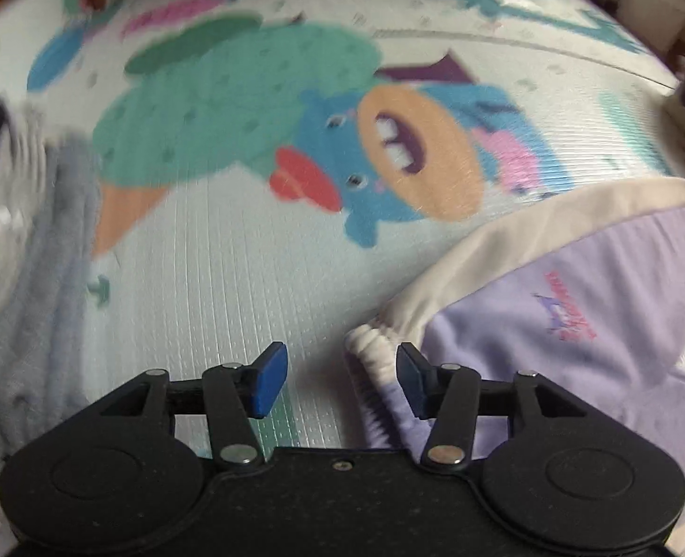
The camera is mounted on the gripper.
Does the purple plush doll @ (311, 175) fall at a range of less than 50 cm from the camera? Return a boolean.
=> not in this picture
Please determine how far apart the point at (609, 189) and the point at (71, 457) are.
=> 39.4 cm
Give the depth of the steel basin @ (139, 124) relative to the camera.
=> steel basin not visible
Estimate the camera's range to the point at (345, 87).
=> 31.8 cm
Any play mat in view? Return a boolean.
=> true
